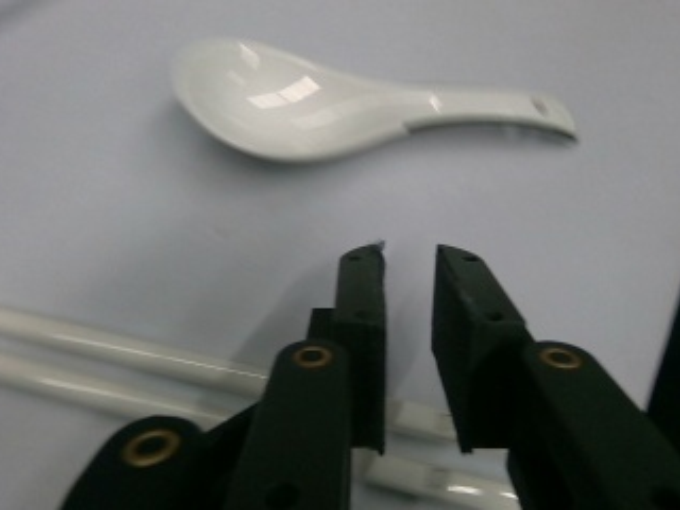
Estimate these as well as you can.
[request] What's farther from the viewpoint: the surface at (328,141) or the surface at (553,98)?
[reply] The surface at (553,98)
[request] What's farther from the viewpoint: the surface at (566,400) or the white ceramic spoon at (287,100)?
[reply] The white ceramic spoon at (287,100)
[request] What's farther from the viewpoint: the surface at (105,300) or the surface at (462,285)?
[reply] The surface at (105,300)
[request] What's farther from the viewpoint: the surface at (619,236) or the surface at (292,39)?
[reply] The surface at (292,39)
